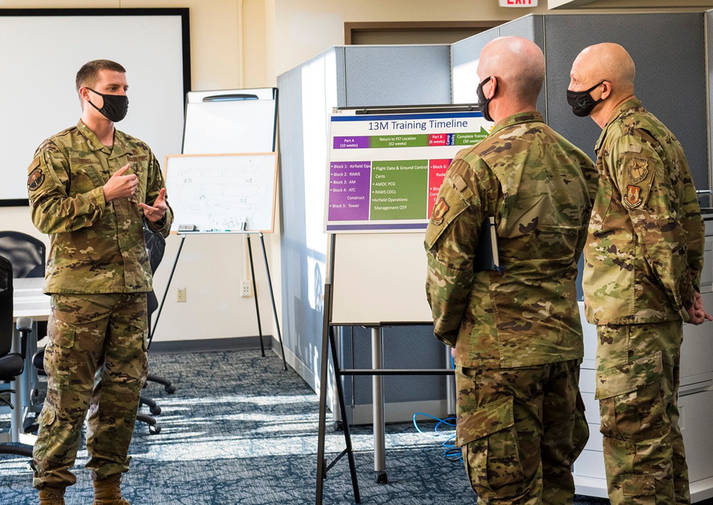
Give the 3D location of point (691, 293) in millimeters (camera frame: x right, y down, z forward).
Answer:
(1012, 123, 2307)

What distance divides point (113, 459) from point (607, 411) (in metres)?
1.72

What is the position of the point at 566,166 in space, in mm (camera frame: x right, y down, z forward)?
(516, -212, 1876)

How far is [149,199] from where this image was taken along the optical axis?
297 centimetres

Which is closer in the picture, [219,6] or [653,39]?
[653,39]

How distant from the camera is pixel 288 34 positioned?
5.39 metres

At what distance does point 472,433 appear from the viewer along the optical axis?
1836 millimetres

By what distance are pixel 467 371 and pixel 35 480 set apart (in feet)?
5.56

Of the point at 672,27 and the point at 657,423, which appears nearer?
the point at 657,423

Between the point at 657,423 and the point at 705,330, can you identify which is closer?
the point at 657,423

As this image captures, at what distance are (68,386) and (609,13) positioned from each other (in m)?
2.64

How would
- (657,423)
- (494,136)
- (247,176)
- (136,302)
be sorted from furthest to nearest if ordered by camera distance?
(247,176)
(136,302)
(657,423)
(494,136)

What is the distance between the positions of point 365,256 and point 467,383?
1.13 m

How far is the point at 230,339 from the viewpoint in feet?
20.0

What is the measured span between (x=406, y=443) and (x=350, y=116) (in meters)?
1.66

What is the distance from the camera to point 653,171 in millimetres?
2221

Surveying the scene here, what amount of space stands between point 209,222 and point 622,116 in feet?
11.6

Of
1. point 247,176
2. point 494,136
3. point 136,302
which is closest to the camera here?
point 494,136

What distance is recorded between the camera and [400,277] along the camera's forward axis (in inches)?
115

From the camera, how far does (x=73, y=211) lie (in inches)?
102

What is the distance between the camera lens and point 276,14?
535 centimetres

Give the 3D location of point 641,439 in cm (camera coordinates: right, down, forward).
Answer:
(87, 57, 233)

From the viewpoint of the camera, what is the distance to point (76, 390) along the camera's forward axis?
269 cm
